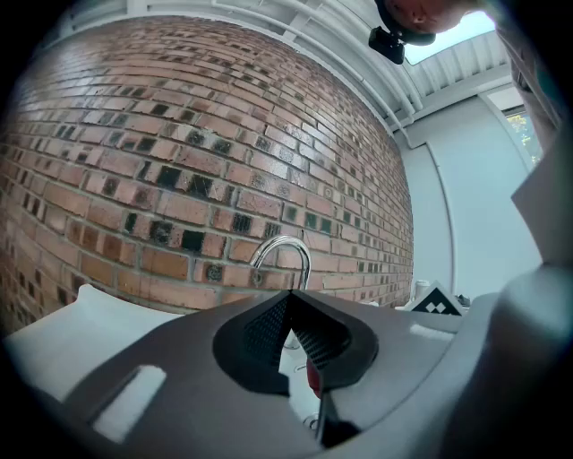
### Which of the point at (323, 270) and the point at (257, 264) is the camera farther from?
The point at (323, 270)

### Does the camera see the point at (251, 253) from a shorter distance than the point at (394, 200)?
Yes

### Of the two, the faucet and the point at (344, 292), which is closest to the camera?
The faucet

